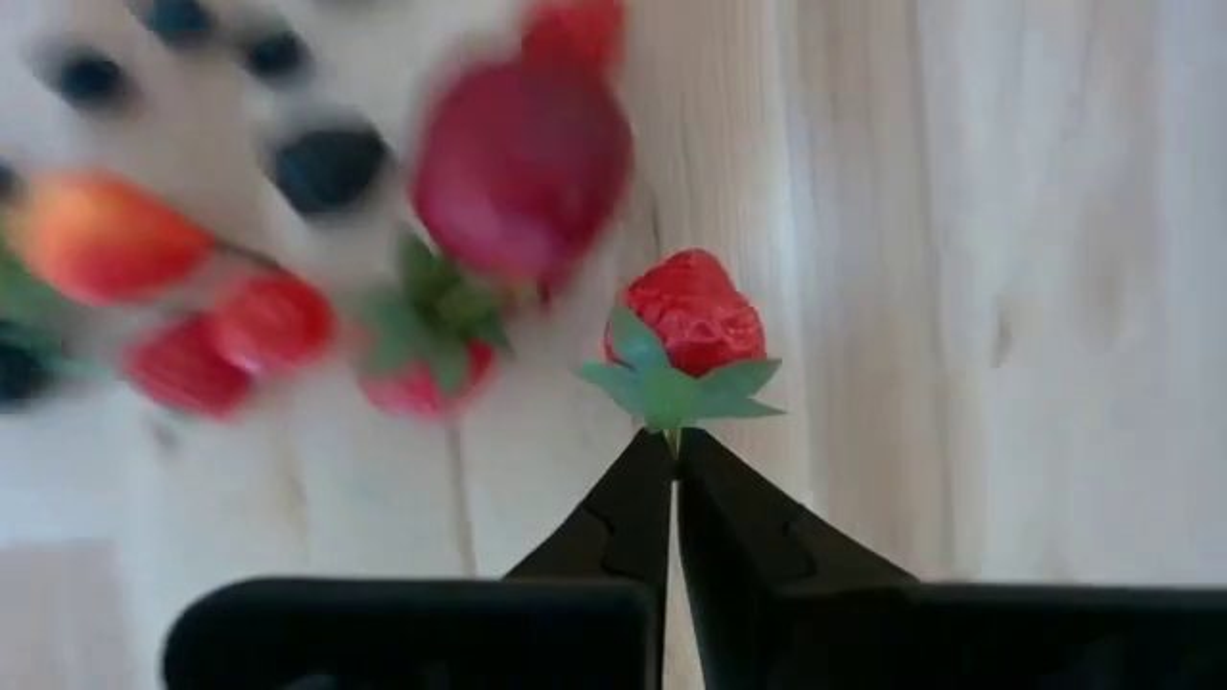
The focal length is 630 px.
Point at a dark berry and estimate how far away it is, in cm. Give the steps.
Pixel: (330, 161)
Opposite edges: (274, 181), (385, 159)
Size in pixels = sqrt((385 - 274)**2 + (181 - 159)**2) = 113 px
Real size ~ 2.5 cm
Depth = focal length * real size / size in pixels = 630 * 2.5 / 113 = 13.9 cm
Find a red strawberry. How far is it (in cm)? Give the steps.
Pixel: (177, 370)
Opposite edges: (156, 331), (218, 419)
Size in pixels = sqrt((218 - 156)**2 + (419 - 331)**2) = 108 px
Real size ~ 2.4 cm
Depth = focal length * real size / size in pixels = 630 * 2.4 / 108 = 14.0 cm
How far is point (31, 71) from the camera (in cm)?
15.7
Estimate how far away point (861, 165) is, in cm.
15.3
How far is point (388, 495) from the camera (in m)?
0.16
